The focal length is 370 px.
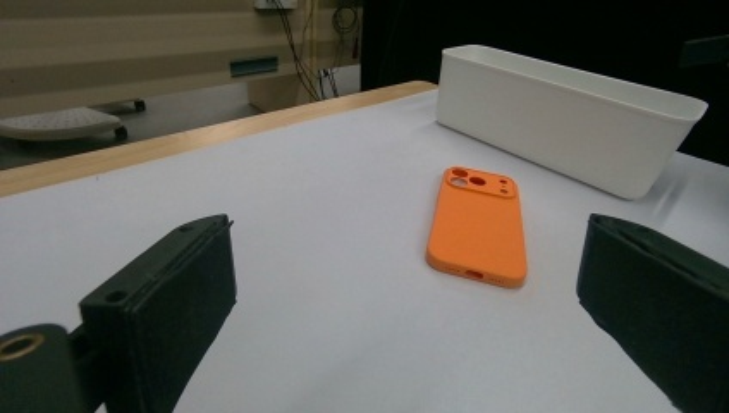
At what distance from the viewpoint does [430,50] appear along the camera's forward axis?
133.3cm

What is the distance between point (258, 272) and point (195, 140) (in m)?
0.277

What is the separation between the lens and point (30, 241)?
10.66 inches

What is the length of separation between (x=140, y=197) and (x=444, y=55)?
1.226ft

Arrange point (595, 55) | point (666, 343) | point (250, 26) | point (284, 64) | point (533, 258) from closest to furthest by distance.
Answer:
point (666, 343)
point (533, 258)
point (595, 55)
point (250, 26)
point (284, 64)

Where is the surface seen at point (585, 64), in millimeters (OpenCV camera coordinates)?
(571, -369, 960)

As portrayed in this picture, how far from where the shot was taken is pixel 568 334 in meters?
0.240

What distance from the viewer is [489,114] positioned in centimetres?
45.2

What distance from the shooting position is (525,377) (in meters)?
0.213

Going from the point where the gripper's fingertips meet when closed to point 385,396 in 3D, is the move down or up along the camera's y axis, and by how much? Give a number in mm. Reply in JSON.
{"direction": "down", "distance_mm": 93}

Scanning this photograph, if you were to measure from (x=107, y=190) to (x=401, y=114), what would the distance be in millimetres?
370

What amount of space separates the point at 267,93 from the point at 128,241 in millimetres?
1874

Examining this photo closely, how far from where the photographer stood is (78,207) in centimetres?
30.7

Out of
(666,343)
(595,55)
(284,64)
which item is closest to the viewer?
(666,343)

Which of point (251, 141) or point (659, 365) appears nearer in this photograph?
point (659, 365)

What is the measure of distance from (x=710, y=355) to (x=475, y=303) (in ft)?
0.674

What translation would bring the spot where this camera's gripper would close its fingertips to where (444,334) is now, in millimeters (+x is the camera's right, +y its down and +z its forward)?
(40, 73, 120)

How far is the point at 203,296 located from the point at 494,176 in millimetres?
349

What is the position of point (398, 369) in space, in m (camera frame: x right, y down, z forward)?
(0.019, 0.092, 0.211)

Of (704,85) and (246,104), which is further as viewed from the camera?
(246,104)

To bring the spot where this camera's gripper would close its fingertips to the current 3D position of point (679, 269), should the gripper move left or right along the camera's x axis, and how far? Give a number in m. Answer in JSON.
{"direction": "right", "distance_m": 0.041}

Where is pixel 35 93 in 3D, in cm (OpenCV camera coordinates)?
(-96.9, -33.2, 108.9)

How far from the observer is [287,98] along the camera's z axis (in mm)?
1880

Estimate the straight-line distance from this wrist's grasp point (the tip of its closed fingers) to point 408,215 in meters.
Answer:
0.223

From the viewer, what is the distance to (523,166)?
43.5 centimetres

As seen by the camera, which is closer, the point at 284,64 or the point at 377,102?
the point at 377,102

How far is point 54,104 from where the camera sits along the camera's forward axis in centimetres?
113.1
